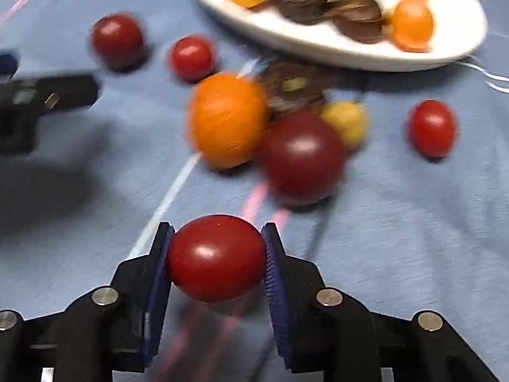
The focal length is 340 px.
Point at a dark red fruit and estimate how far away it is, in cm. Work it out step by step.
Location: (304, 155)
Edge pixels: (285, 115), (321, 199)
Size in pixels = sqrt((321 - 285)^2 + (199 - 115)^2) = 91 px
True size: about 4.0 cm
Depth = focal length * true size / size in pixels = 340 * 4.0 / 91 = 14.9 cm
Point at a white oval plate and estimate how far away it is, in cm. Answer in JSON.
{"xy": [460, 23], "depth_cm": 21.7}
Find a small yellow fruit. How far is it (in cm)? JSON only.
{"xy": [349, 118], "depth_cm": 16.3}
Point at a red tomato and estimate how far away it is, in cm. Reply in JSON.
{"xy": [217, 255], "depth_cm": 9.8}
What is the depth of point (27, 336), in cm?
6.2
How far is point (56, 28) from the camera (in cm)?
27.1
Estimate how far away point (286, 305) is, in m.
0.07
